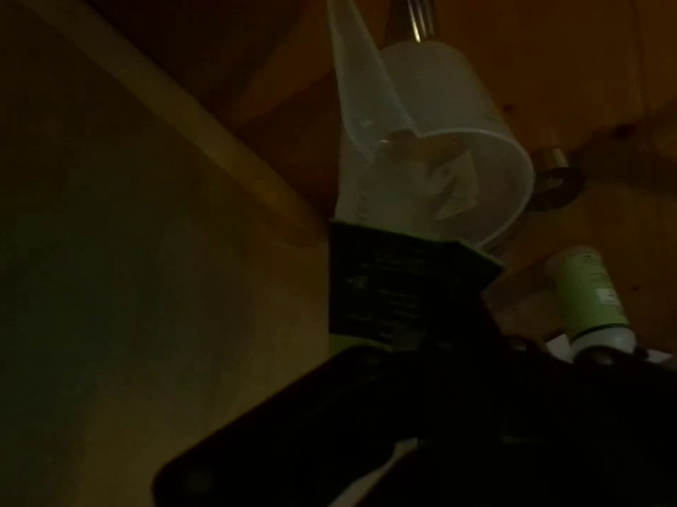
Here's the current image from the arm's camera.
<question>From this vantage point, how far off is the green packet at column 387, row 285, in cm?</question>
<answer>It's roughly 17.4 cm from the lens.</answer>
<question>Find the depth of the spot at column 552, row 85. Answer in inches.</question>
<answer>Estimated at 16.4 in.</answer>
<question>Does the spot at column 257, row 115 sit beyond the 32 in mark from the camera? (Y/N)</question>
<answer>N</answer>
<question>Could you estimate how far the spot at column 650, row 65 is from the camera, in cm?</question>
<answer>40.7 cm, roughly.</answer>
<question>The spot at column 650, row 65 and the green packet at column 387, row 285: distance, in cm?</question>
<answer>roughly 36.8 cm</answer>
